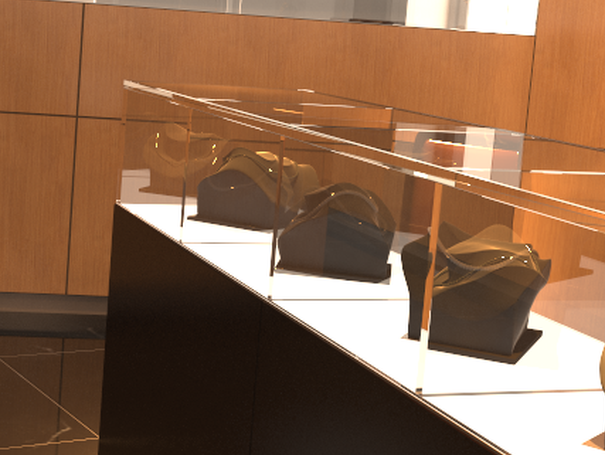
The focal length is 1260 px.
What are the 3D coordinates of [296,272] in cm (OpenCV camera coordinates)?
(-1, 9, 251)

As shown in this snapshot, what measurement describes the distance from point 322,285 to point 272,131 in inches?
15.9

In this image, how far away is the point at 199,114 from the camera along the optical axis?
121 inches

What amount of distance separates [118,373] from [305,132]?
4.85 feet

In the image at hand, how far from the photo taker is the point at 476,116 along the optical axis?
19.9 ft

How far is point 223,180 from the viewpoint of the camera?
2.91 metres

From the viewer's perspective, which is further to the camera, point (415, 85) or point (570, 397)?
point (415, 85)

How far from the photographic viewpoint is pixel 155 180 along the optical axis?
3.41 meters

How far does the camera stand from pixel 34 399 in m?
4.56

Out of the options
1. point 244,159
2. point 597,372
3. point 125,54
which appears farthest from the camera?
point 125,54

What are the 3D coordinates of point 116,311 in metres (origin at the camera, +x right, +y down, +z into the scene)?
(-0.55, 0.25, 3.73)

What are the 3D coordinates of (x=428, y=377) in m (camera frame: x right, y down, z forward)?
(0.20, 0.24, 2.02)

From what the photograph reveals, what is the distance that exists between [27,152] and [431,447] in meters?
3.96

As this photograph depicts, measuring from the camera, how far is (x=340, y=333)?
2.32 meters

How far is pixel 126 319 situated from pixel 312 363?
132 centimetres

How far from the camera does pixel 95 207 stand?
5.74 metres

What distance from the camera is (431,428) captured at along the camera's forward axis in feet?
6.56

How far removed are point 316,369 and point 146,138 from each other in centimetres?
130

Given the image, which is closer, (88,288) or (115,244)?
(115,244)

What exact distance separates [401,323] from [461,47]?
13.3 feet

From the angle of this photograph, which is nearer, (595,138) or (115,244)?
(115,244)

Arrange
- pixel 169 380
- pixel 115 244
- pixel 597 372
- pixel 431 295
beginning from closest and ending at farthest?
pixel 597 372, pixel 431 295, pixel 169 380, pixel 115 244

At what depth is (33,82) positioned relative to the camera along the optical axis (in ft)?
18.3
